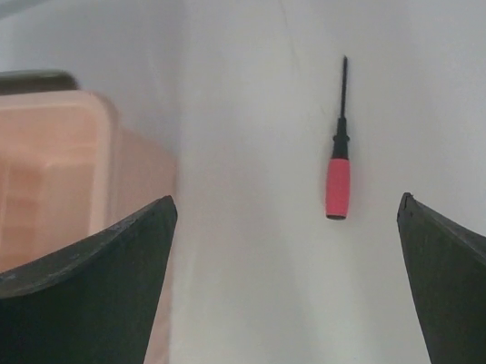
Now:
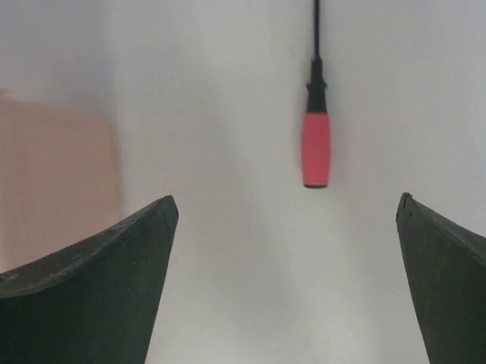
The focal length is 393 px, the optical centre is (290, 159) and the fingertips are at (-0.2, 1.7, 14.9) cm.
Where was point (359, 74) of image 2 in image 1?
[375, 132]
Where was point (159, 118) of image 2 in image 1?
[213, 157]
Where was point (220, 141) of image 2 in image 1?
[259, 178]
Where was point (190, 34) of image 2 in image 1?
[244, 95]
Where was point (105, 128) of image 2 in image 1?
[172, 162]
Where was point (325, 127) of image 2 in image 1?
[346, 170]
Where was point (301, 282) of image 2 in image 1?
[317, 305]
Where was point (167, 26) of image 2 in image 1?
[228, 88]
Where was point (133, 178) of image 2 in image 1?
[188, 205]
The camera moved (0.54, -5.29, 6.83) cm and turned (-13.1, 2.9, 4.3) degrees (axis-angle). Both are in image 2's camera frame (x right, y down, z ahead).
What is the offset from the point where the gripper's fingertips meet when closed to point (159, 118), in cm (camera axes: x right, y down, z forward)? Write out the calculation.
In image 1: (213, 157)
Lens distortion: small
Without the rotation = (213, 157) rotated by (13.1, -2.9, -4.3) degrees = (186, 72)
Disparity in y = 72 - 118 = -46 px
Pixels from centre = 72 - 159 = -87 px
Depth = (focal length * move down - pixels from centre * move ahead) / disparity = (393 * (-5.29) - (-87) * 6.83) / (-46) = (-2078.97 - (-594.21)) / (-46) = -1484.76 / (-46) = 32.3 cm
Right of the camera = (x - centre x) * depth / focal length = (159 - 290) * 32.3 / 393 = -10.8 cm
Down from the camera = (y - centre y) * depth / focal length = (118 - 159) * 32.3 / 393 = -3.4 cm
Offset = (right, down, depth) - fingertips = (-10.8, -3.4, 32.3) - (-0.2, 1.7, 14.9) = (-10.6, -5.1, 17.4) cm
Between the fingers? no
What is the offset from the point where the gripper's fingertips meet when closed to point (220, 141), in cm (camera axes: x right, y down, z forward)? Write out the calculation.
In image 1: (259, 178)
Lens distortion: small
Without the rotation = (259, 178) rotated by (13.1, -2.9, -4.3) degrees = (236, 90)
Disparity in y = 90 - 141 = -51 px
Pixels from centre = 90 - 159 = -69 px
Depth = (focal length * move down - pixels from centre * move ahead) / disparity = (393 * (-5.29) - (-69) * 6.83) / (-51) = (-2078.97 - (-471.27)) / (-51) = -1607.7 / (-51) = 31.5 cm
Right of the camera = (x - centre x) * depth / focal length = (220 - 290) * 31.5 / 393 = -5.6 cm
Down from the camera = (y - centre y) * depth / focal length = (141 - 159) * 31.5 / 393 = -1.4 cm
Offset = (right, down, depth) - fingertips = (-5.6, -1.4, 31.5) - (-0.2, 1.7, 14.9) = (-5.4, -3.1, 16.6) cm
Between the fingers? no
